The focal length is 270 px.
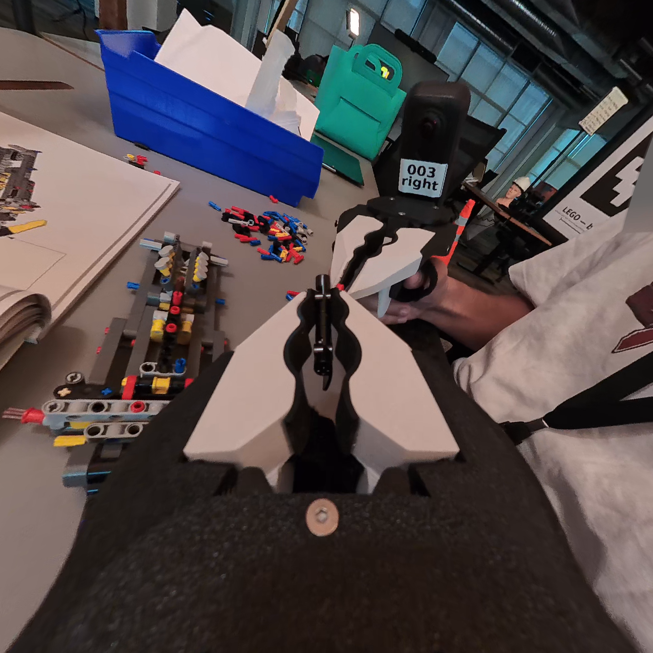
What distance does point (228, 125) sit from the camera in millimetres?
374

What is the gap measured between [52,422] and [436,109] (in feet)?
0.971

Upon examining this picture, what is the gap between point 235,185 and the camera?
1.423 ft

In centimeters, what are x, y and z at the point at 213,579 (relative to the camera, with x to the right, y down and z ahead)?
(-1.7, 3.9, 4.3)

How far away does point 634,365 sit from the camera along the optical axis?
8.00 inches

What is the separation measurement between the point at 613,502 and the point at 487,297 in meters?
0.235

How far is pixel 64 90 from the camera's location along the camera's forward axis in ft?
1.304

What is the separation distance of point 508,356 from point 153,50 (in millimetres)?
689

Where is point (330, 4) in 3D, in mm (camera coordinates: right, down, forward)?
(75, -5693, 4845)

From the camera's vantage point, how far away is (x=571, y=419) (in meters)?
0.213

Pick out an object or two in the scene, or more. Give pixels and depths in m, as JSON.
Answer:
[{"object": "chassis", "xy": [169, 318], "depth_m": 0.175}, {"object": "matte grey table", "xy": [225, 198], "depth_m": 0.392}, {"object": "ribbed blue bin", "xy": [198, 123], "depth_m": 0.370}]

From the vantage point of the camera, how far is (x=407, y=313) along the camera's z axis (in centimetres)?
28.2

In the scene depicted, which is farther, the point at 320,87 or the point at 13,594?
the point at 320,87

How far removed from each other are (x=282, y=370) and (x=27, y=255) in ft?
0.765

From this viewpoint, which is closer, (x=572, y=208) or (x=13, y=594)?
(x=13, y=594)

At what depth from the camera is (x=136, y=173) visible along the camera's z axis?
0.328 m

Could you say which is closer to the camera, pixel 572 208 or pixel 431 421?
pixel 431 421

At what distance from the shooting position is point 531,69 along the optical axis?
4.856 m
